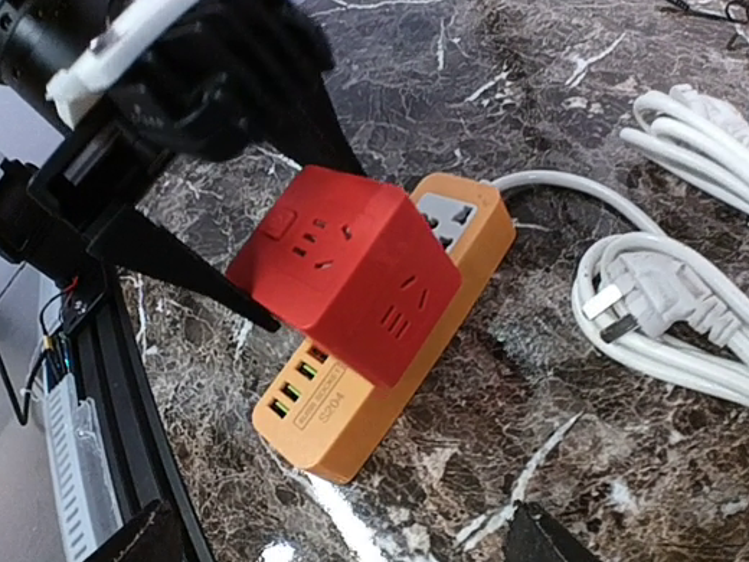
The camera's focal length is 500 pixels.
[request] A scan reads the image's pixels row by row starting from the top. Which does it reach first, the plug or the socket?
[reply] The plug
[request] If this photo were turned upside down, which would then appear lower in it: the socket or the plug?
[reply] The plug
